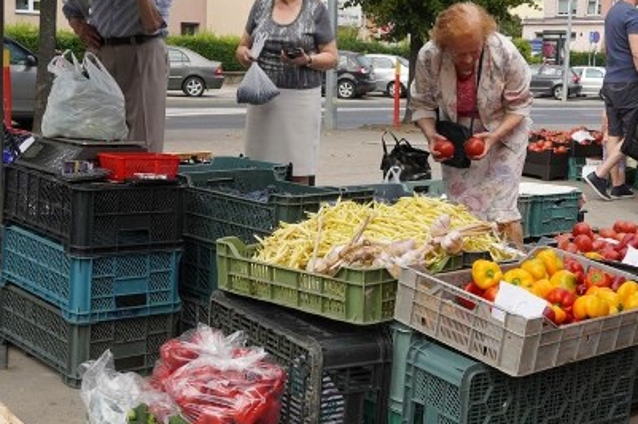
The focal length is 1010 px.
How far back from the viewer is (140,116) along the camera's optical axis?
6.93 metres

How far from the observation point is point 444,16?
16.7ft

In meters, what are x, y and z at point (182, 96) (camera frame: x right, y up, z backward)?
(-4.23, 3.59, -31.35)

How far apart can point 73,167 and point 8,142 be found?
1.60m

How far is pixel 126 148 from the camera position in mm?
5572

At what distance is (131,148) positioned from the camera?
5614 millimetres

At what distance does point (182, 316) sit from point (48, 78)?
10.2 m

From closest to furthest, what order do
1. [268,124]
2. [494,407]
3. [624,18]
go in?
1. [494,407]
2. [268,124]
3. [624,18]

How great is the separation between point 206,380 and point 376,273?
0.75 metres

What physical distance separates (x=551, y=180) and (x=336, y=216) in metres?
8.67

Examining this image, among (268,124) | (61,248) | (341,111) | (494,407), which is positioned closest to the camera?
(494,407)

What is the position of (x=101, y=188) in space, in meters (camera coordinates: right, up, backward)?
(-0.99, 0.11, -4.60)

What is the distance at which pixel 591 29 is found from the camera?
6699 centimetres

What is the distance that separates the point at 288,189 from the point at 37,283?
138 cm

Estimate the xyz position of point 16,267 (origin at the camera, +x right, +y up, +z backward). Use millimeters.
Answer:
(-1556, -288, -5207)

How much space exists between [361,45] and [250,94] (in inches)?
1590

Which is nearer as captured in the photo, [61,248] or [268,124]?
[61,248]

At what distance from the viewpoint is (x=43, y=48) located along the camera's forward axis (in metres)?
14.5

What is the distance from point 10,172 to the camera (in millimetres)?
5182

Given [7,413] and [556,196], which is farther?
[556,196]

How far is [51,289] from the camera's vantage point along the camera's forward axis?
16.0 ft

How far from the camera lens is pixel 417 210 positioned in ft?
15.1

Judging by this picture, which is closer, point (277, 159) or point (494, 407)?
point (494, 407)
